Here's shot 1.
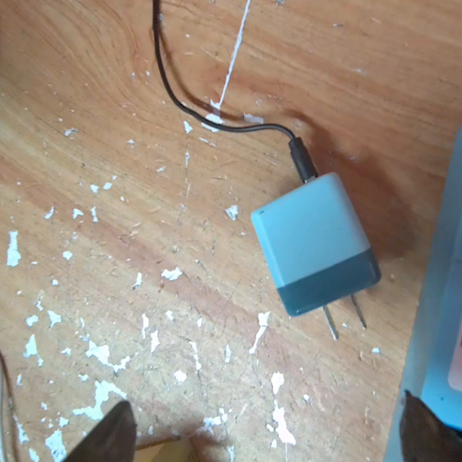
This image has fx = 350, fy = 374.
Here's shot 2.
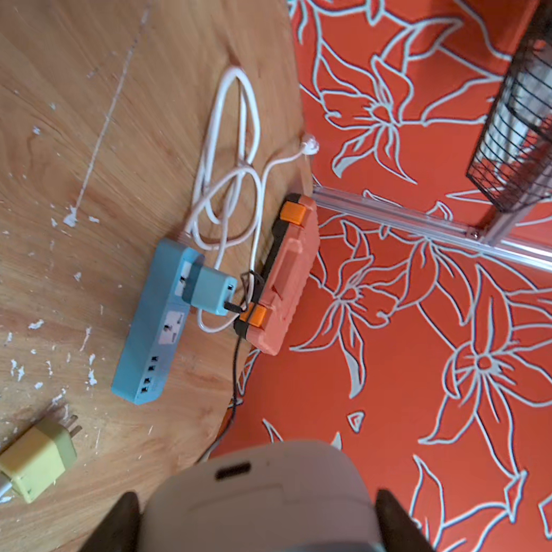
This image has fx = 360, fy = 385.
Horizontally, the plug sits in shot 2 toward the left.
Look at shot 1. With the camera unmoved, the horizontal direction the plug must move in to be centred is left.
